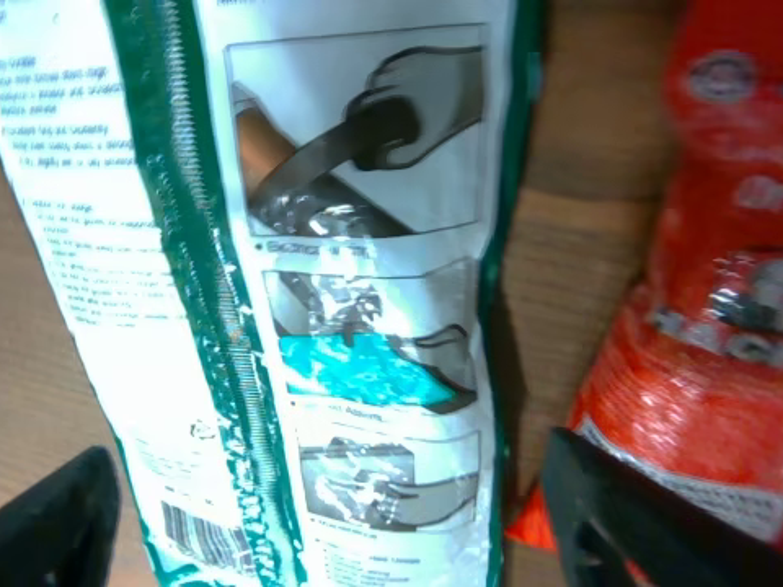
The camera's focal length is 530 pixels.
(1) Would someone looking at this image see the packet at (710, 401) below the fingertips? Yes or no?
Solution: No.
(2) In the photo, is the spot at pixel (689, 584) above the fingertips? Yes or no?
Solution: No.
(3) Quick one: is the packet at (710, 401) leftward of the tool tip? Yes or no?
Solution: No.
